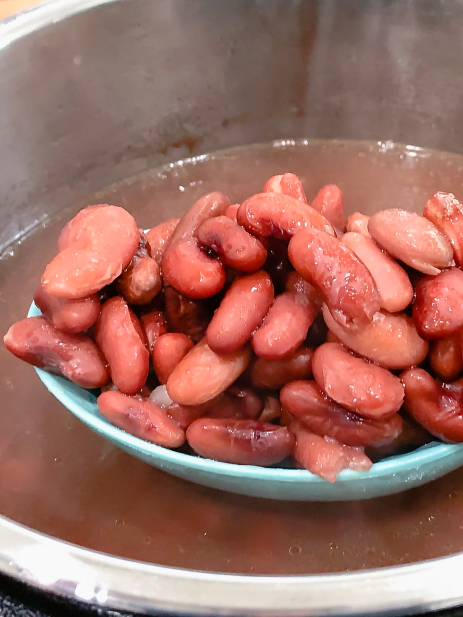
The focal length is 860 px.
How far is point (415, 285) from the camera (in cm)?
13.6
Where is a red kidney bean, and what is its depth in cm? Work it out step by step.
Location: (336, 417)
Edges: (280, 395), (393, 439)
Span in the image = sqrt((393 - 280)^2 + (439 - 395)^2) = 121 px
Actual span: about 1.9 cm
Depth = focal length * actual span / span in the image = 860 * 1.9 / 121 = 13.5 cm
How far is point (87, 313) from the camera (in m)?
0.14
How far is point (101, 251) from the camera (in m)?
0.14
